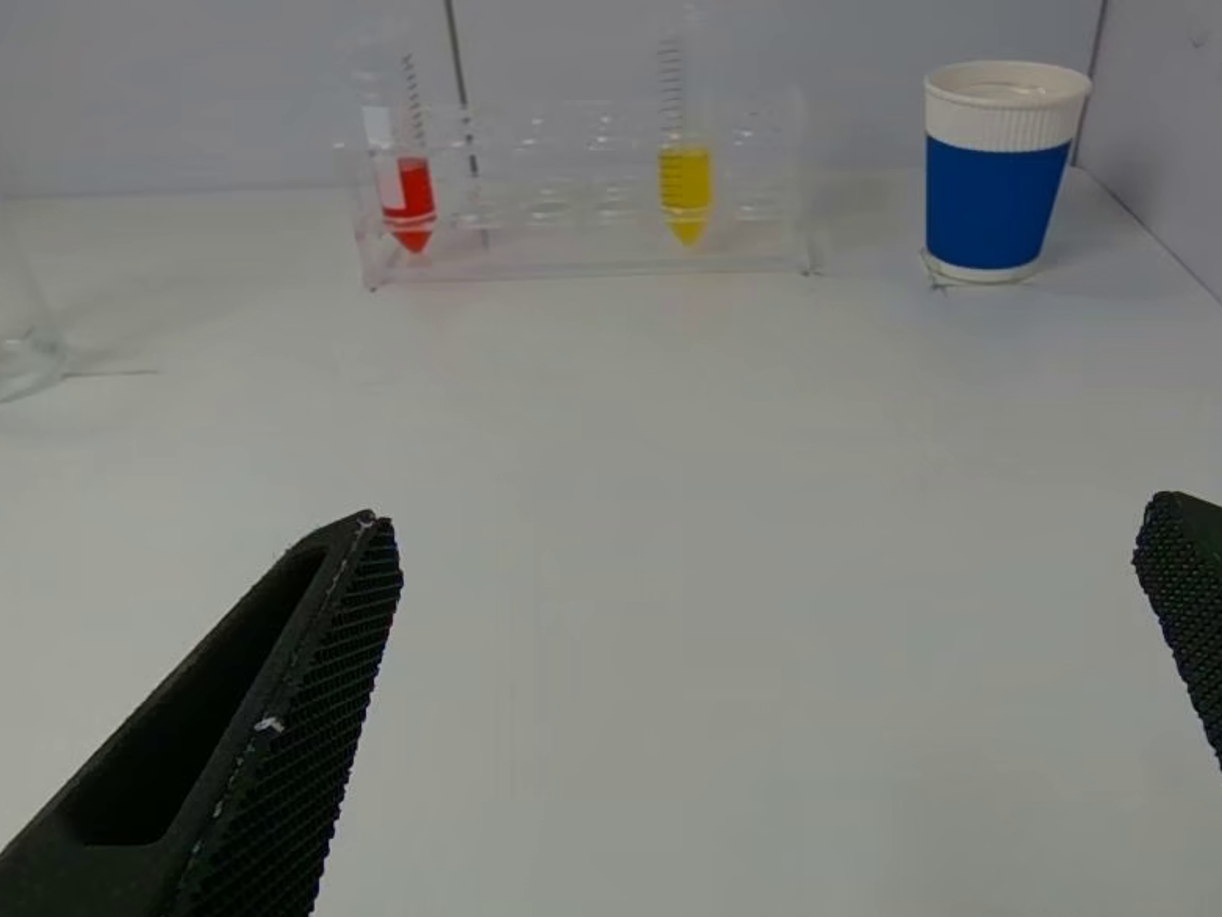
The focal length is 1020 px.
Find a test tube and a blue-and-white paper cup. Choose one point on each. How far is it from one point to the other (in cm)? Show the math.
Test tube: pixel (678, 57), depth ≈ 63.1 cm
Blue-and-white paper cup: pixel (1005, 107), depth ≈ 45.6 cm
Gap across the image ≈ 18.6 cm
Depth gap = 63.1 - 45.6 = 17.5 cm
Total distance = sqrt(gap across the image^2 + depth gap^2) = sqrt(18.6^2 + 17.5^2) = 25.5 cm
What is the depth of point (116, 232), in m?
0.62
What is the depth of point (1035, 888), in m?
0.25
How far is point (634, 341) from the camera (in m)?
0.48
